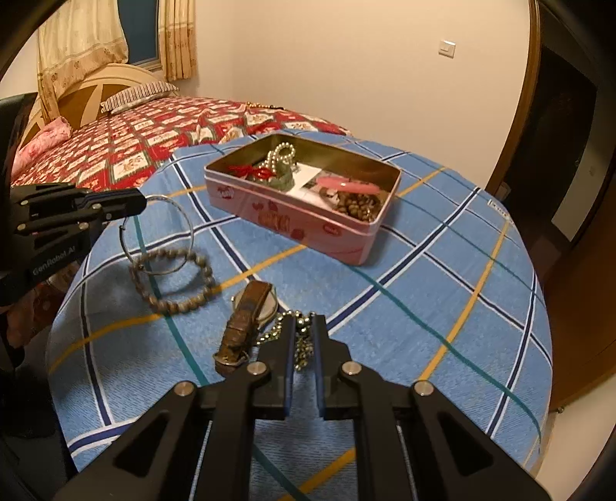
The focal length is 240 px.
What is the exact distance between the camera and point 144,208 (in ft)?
0.523

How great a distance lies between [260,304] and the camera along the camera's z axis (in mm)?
165

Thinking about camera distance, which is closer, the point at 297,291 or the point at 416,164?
the point at 297,291

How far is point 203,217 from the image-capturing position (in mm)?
242

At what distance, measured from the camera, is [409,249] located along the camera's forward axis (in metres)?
0.230

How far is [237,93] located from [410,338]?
100.78 inches

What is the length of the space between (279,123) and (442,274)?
1.628ft

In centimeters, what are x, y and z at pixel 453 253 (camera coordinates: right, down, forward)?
(17.4, -1.0, 22.8)

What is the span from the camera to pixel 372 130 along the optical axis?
50.23 inches

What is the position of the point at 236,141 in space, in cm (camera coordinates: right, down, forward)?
(-11.4, -21.2, 36.5)

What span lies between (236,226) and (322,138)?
27.9 centimetres

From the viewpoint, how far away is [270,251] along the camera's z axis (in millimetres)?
217

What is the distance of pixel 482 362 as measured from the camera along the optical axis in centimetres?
14.2

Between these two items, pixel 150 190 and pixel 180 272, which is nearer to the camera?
pixel 180 272

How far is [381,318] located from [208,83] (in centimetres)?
258.9

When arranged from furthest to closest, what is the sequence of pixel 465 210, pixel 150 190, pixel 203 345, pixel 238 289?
pixel 465 210 > pixel 150 190 > pixel 238 289 > pixel 203 345

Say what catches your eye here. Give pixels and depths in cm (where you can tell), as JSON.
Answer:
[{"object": "thin silver bangle", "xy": [162, 235]}, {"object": "blue plaid worktop", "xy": [443, 308], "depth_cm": 18.0}, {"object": "open pink tin", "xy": [308, 227], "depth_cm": 20.9}, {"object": "gold ball-chain", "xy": [304, 347]}, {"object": "beaded bracelet", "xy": [173, 278]}, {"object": "brown-strapped wristwatch", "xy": [246, 320], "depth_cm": 15.3}]

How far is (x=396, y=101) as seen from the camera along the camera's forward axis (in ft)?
3.437
